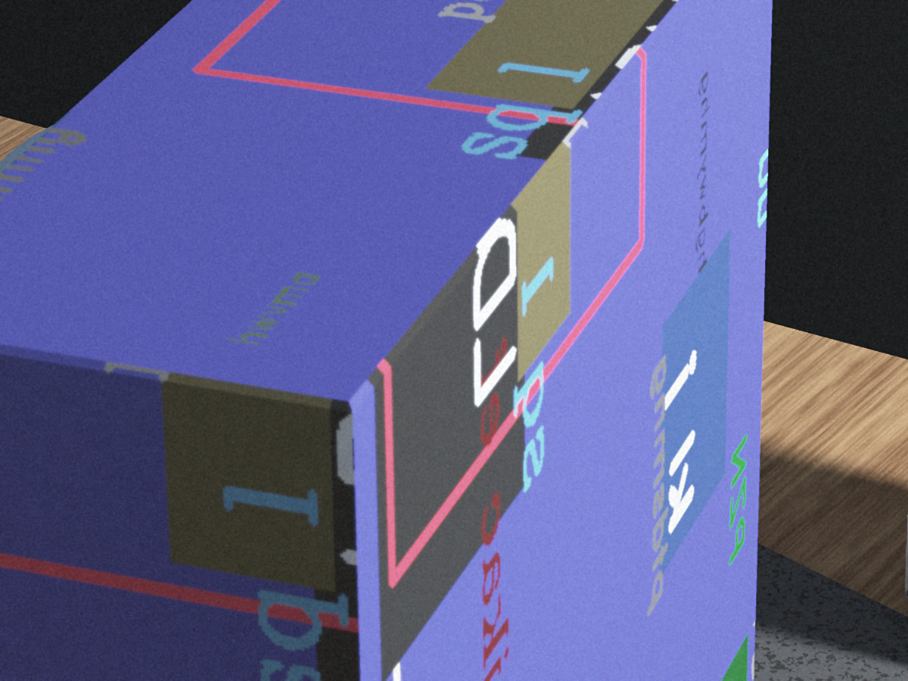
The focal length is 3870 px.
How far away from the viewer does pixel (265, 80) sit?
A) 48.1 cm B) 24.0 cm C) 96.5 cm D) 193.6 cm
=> A
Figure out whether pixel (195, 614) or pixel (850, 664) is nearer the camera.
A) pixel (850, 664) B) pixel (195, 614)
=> B
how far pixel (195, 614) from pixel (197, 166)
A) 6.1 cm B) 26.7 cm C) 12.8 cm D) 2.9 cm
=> A
